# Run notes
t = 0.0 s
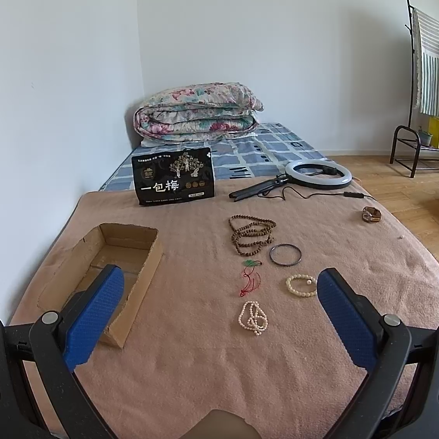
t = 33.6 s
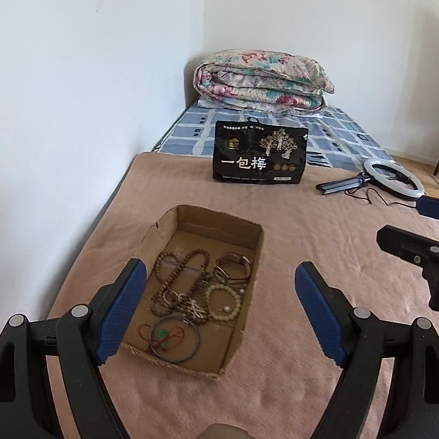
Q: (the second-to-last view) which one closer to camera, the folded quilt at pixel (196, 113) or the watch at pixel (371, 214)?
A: the watch
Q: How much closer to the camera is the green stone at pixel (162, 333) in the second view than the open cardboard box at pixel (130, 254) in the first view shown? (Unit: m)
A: 0.214 m
